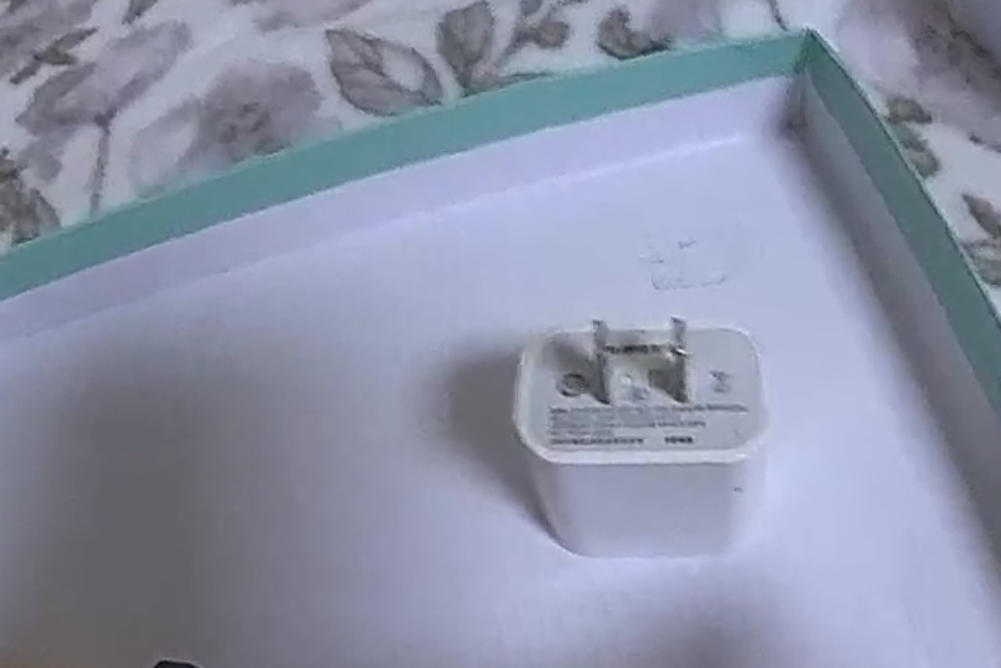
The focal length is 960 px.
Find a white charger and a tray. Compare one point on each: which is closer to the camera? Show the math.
White charger: at (639, 427), depth ≈ 15.2 cm
Tray: at (214, 421), depth ≈ 20.9 cm
Comparison: 15.2 < 20.9
Closer: white charger
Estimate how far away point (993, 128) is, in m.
0.239
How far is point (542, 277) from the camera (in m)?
0.221
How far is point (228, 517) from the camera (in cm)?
19.6
